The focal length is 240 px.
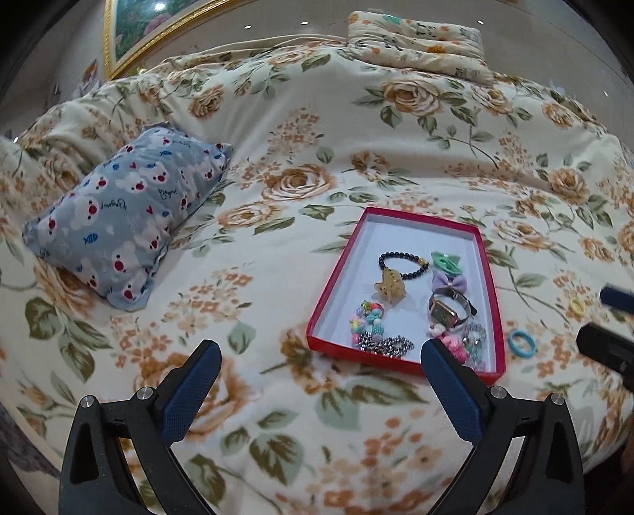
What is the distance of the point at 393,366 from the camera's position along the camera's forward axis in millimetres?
219

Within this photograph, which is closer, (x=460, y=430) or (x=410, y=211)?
(x=460, y=430)

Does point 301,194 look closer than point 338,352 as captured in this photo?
No

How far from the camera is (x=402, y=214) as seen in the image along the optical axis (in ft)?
1.362

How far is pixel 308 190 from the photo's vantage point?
0.585 m

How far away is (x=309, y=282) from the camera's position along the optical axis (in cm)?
35.0

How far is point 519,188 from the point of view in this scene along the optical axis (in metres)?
0.499

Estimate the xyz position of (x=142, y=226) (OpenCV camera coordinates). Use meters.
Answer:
(-0.357, -0.089, 0.387)

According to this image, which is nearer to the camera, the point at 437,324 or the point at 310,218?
the point at 437,324

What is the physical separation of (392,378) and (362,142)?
21.84 inches

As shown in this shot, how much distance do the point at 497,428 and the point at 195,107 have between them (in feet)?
3.042

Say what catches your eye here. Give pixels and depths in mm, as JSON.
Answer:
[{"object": "red tray", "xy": [408, 366], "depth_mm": 209}]

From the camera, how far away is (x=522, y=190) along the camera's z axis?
0.493m

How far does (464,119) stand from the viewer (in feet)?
1.605

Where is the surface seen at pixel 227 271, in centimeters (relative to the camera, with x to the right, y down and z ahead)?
(-16.1, 0.2, 39.8)

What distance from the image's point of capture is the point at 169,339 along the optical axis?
29.9 cm

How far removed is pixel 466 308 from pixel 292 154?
0.542 metres

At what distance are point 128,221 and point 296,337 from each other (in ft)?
1.294
